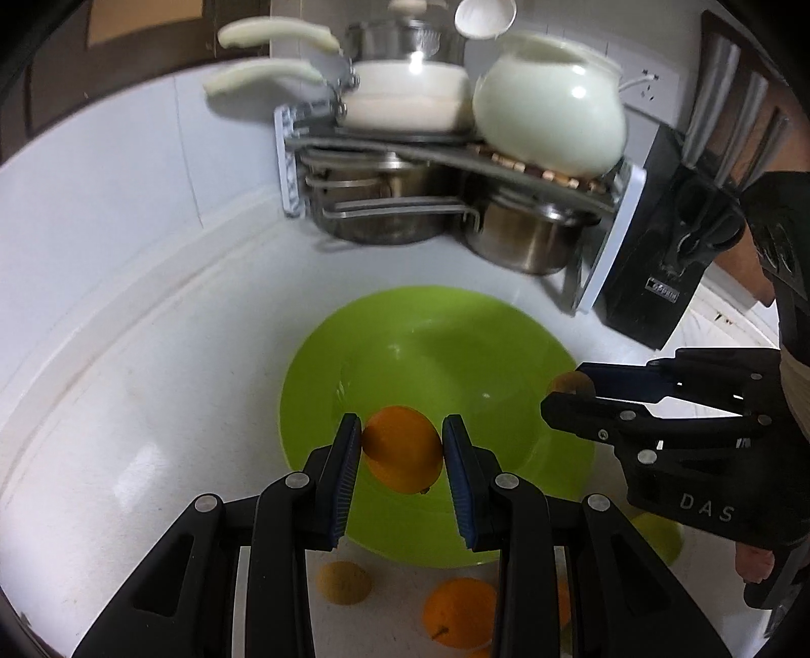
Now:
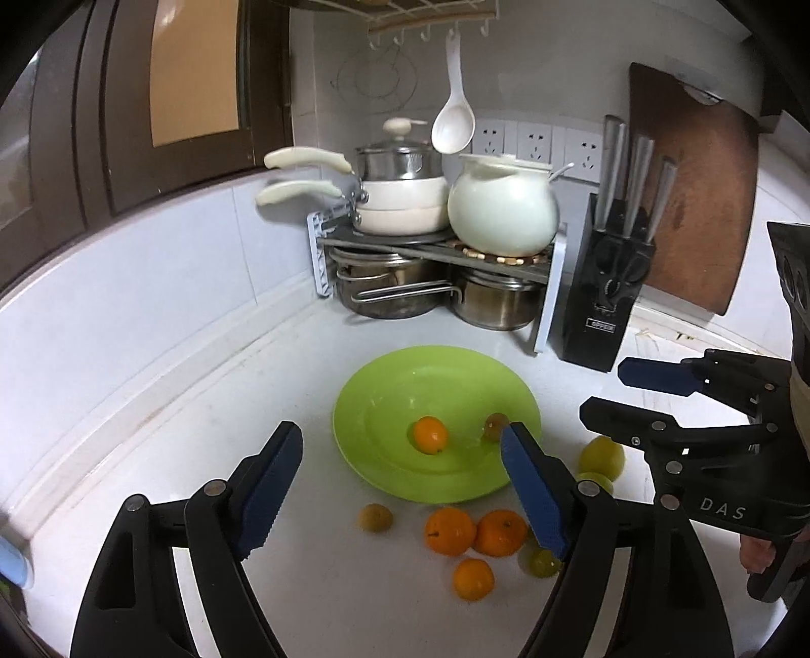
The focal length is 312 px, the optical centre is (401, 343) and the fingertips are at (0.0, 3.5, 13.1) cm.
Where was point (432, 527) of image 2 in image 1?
[437, 618]
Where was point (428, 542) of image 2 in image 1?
[428, 638]
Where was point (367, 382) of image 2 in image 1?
[338, 340]
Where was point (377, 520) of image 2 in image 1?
[347, 588]
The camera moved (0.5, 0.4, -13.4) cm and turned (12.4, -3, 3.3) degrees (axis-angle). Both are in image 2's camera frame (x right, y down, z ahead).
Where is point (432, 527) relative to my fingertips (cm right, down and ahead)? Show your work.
Match in image 1: (437, 618)
Lens distortion: too large to triangulate
Depth ≈ 20.6 cm
Right of the camera ≈ 2.3 cm
Down from the camera ≈ 13.9 cm
Offset = (right, down, depth) - fingertips = (2.3, 13.9, 20.6) - (0.0, 3.5, 13.1) = (2.3, 10.4, 7.5) cm
Between the fingers? no
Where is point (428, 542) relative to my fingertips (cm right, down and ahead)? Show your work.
Match in image 1: (428, 638)
Lens distortion: too large to triangulate
Depth ≈ 20.3 cm
Right of the camera ≈ 2.1 cm
Down from the camera ≈ 15.2 cm
Offset = (right, down, depth) - fingertips = (2.1, 15.2, 20.3) - (0.0, 3.5, 13.1) = (2.1, 11.7, 7.2) cm
Between the fingers? no
